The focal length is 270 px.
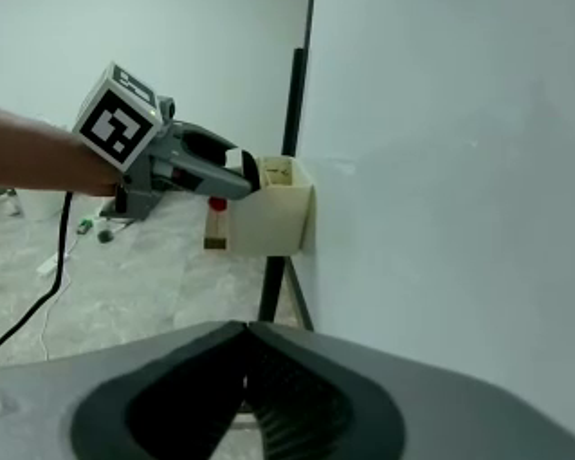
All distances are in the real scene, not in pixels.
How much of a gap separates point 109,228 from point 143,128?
75.94 inches

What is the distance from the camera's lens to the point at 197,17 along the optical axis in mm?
1755

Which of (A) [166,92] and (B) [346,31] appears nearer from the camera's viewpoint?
(B) [346,31]

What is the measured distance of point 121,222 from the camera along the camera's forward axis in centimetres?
183.1

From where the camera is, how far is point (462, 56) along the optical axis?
0.346 feet

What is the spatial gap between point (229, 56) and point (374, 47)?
231.8 cm

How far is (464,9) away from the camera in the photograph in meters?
0.10

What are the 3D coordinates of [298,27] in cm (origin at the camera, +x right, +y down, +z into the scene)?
(14.3, -174.7, 198.8)

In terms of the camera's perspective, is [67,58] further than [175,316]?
Yes

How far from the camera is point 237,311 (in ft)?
4.54

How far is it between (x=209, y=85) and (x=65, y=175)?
2241mm

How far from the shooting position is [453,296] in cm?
12.4

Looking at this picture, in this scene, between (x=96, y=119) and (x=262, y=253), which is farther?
(x=262, y=253)

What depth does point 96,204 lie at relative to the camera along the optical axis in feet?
6.54

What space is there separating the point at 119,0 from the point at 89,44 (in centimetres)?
46.8

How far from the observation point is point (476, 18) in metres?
0.09

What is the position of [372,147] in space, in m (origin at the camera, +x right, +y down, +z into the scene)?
(0.065, -0.061, 0.196)

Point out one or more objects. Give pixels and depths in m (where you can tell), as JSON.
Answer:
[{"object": "cream holder box", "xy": [287, 211], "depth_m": 0.331}, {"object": "whiteboard", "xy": [568, 179]}]
